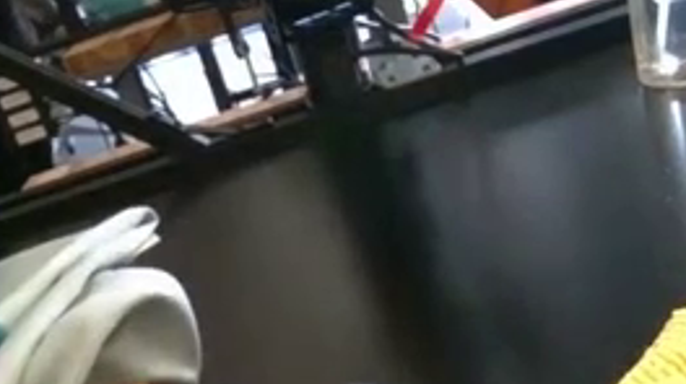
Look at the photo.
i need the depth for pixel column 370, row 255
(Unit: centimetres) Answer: 51.5 centimetres.
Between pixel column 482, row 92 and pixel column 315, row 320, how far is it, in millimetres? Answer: 339 millimetres.
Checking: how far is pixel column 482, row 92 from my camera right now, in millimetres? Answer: 738 millimetres.
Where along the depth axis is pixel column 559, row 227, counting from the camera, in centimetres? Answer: 48.3 centimetres.
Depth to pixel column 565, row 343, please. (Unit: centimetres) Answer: 38.3 centimetres.
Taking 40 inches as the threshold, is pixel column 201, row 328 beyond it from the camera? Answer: No.
